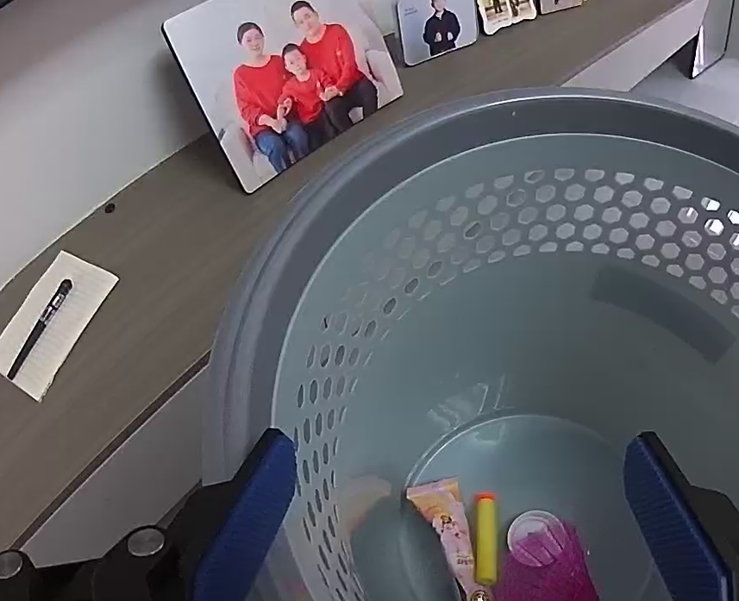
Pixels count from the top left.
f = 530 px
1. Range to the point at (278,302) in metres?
0.151 m
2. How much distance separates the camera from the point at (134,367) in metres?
0.517 m
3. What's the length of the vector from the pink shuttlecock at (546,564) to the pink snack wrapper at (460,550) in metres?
0.059 m
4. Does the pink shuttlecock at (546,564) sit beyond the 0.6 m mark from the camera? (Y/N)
N
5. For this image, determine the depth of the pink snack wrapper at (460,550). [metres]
0.310 m
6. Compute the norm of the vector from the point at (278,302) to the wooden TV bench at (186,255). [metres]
0.488 m
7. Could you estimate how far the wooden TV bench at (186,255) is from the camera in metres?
0.597 m
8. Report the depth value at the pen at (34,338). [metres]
0.541 m
